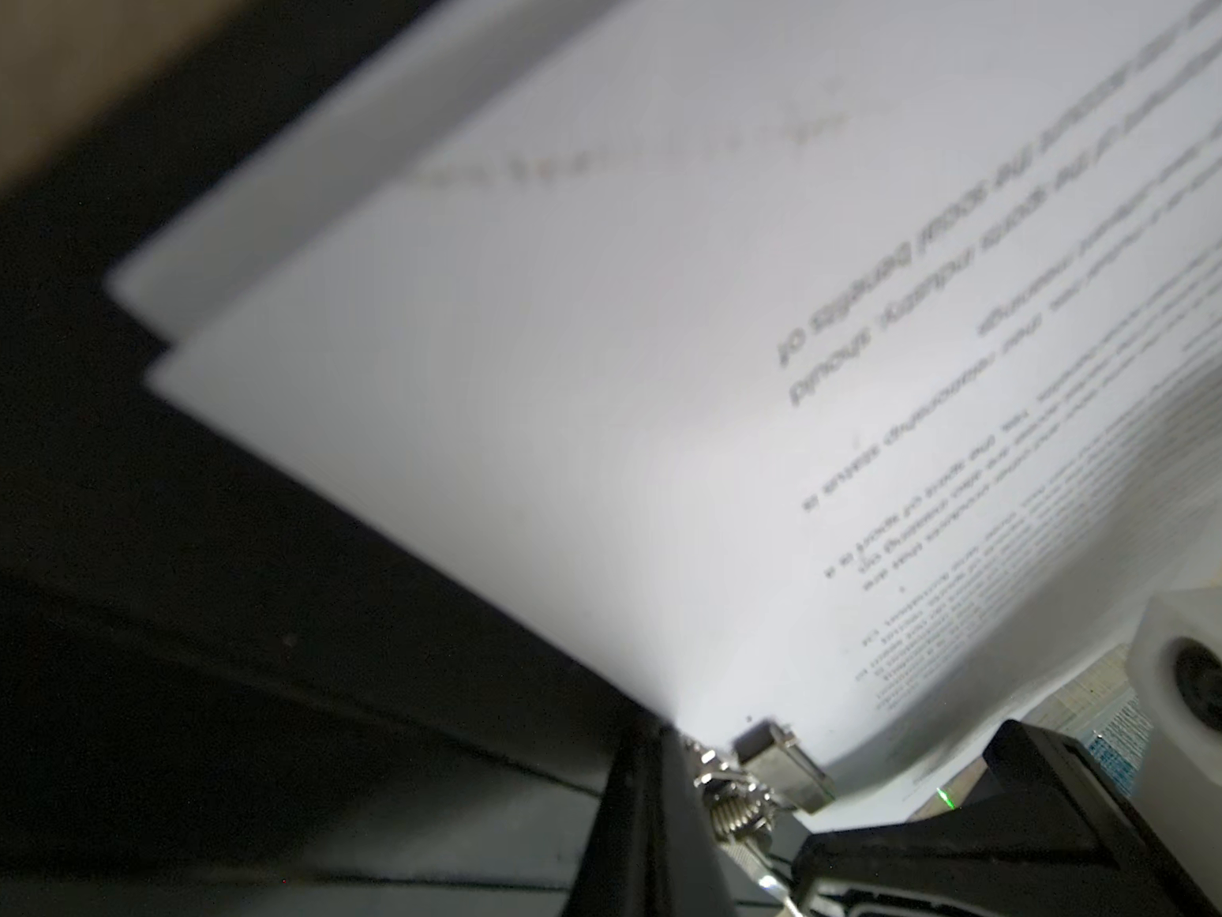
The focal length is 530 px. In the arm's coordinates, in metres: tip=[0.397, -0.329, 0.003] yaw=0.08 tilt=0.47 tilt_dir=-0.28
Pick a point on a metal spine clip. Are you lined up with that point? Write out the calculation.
Metal spine clip: pixel (753, 777)
Where the gripper would land: (646, 740)
Gap right in the picture ≈ 0.026 m
Gap up in the picture ≈ -0.034 m
Picture right, in the arm's axes = (cos(yaw), sin(yaw)) = (cos(0.08), sin(0.08)) = (0.997, 0.080)
Picture up, in the arm's axes = (-sin(yaw), cos(yaw)) = (-0.080, 0.997)
Move = gap right · picture right + gap up · picture up = 0.026 · (0.997, 0.080) + (-0.034) · (-0.080, 0.997) = (0.029, -0.032) m
New position = tip + move = (0.397, -0.329) + (0.029, -0.032) = (0.426, -0.361) m
Distance to move = √(0.029² + (-0.032)²) = 0.043 m
Lined up (within 0.02 m)? 0.043 ≥ 0.02, so no
